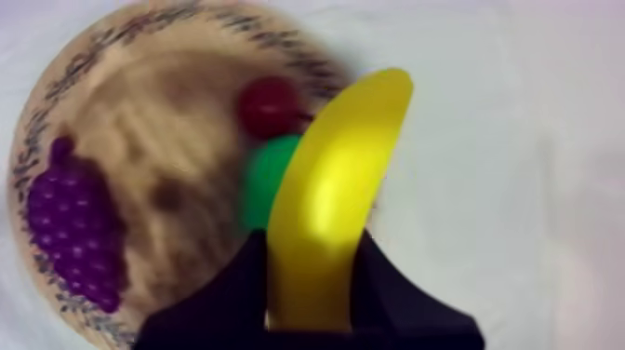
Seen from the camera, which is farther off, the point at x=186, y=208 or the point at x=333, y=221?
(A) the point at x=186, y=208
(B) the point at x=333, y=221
(A) the point at x=186, y=208
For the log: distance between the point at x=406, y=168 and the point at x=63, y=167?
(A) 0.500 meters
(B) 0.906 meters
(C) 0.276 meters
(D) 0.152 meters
(C) 0.276 meters
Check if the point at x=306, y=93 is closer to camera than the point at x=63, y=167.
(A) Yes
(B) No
(B) No
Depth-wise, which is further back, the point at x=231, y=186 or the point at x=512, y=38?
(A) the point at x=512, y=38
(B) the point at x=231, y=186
(A) the point at x=512, y=38
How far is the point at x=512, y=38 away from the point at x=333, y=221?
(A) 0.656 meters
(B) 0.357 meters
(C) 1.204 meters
(B) 0.357 meters
